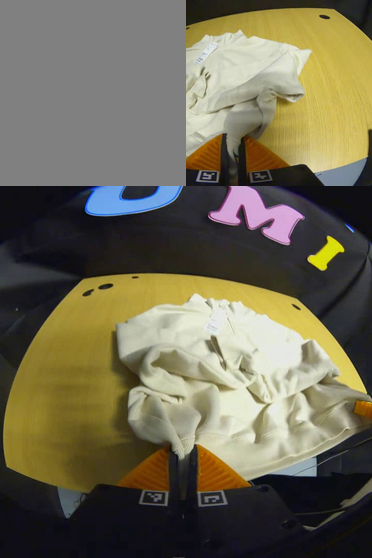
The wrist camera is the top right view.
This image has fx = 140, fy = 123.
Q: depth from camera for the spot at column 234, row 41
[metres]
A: 0.417 metres.
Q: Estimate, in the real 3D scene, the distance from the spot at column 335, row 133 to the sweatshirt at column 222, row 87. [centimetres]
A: Roughly 29.9 centimetres in a straight line.
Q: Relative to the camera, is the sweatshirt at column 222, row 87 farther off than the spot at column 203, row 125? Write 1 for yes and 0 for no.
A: 1
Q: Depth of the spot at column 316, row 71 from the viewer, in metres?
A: Estimated at 0.353 metres.
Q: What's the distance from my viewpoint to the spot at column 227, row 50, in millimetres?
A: It's 399 millimetres away.
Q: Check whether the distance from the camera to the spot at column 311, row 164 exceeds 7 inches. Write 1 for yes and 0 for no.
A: 1
